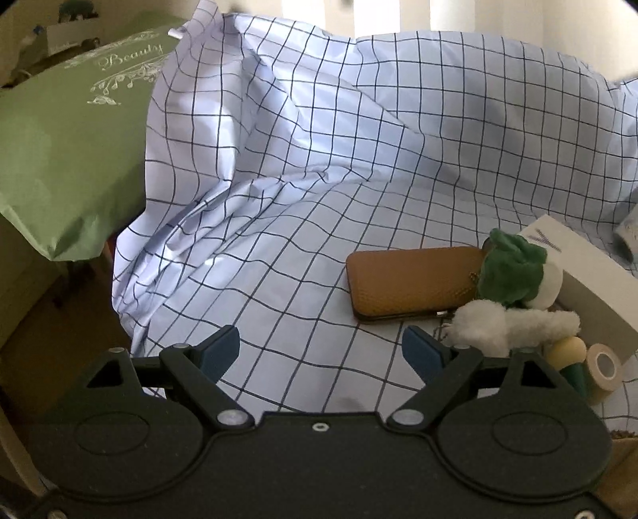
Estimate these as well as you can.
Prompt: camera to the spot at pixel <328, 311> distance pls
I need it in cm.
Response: Maybe 25 centimeters.

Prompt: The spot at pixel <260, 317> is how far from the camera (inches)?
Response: 10 inches.

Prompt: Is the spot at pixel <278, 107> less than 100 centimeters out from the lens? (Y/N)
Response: Y.

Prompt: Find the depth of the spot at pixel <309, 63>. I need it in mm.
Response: Approximately 394 millimeters.

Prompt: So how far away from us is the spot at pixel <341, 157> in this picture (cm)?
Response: Depth: 45 centimeters.

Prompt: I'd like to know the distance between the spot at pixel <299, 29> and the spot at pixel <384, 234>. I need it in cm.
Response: 36 centimeters or so.

